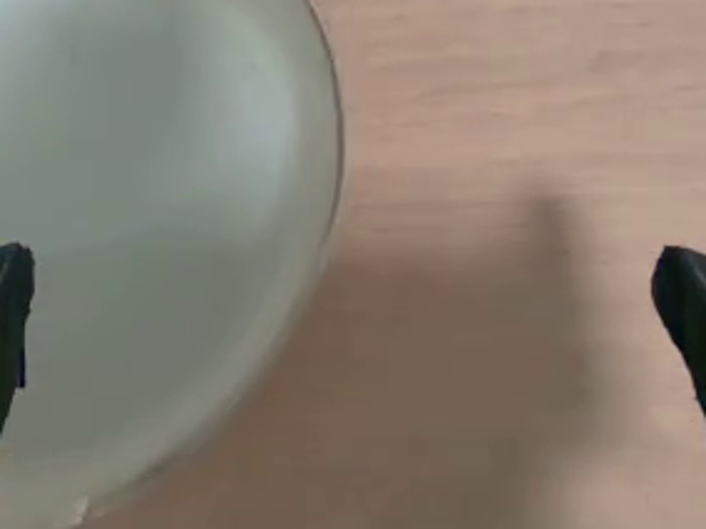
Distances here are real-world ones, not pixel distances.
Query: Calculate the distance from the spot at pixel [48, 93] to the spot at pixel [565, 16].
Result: 0.12 m
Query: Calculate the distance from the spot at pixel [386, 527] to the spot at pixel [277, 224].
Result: 0.06 m
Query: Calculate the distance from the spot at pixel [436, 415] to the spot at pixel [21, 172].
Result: 0.10 m
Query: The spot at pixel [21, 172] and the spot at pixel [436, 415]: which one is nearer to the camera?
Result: the spot at pixel [436, 415]
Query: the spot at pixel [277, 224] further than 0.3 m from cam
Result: no
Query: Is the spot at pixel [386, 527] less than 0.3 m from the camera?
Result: yes
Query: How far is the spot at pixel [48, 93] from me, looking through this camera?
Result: 0.18 m
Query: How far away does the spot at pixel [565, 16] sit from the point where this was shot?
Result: 0.18 m
